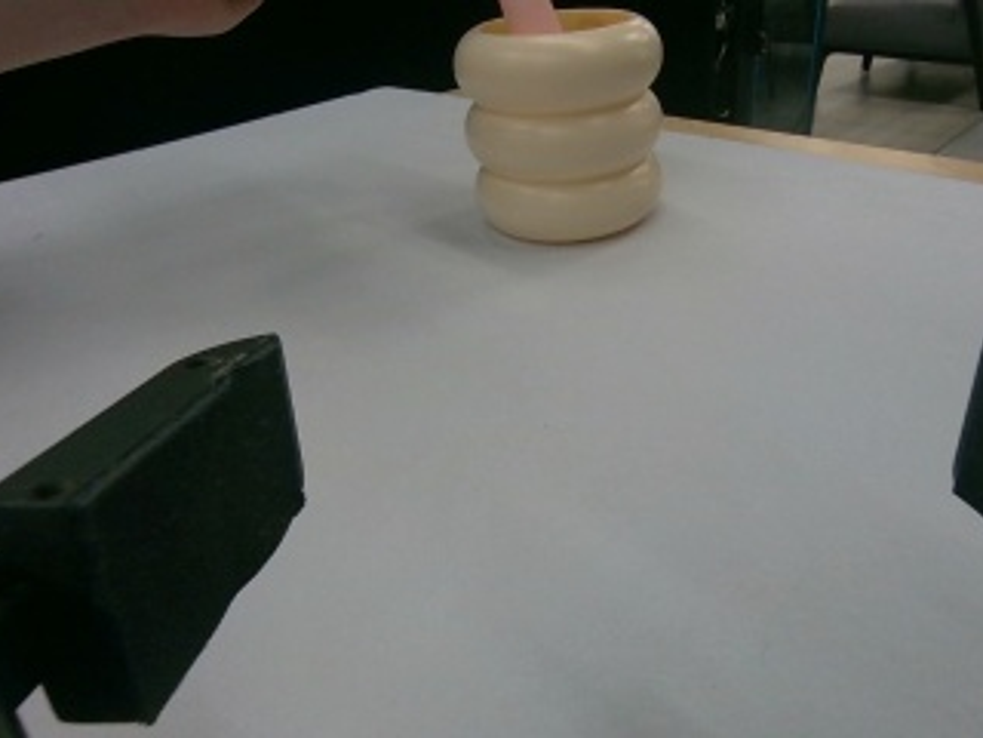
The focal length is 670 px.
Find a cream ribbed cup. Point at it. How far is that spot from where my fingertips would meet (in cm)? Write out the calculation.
Where the fingertips would meet: pixel (631, 420), depth ≈ 11.2 cm
Cream ribbed cup: pixel (563, 115), depth ≈ 30.9 cm
Ahead = object depth - fingertip depth = 30.9 - 11.2 = 19.7 cm
Right of the fingertips ≈ -1.6 cm
Down from the fingertips ≈ -12.7 cm
Distance = sqrt(ahead^2 + right^2 + down^2) = sqrt(19.7^2 + (-1.6)^2 + (-12.7)^2) = 23.5 cm
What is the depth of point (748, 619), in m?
0.16
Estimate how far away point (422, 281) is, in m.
0.33
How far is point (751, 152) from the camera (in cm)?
45.5
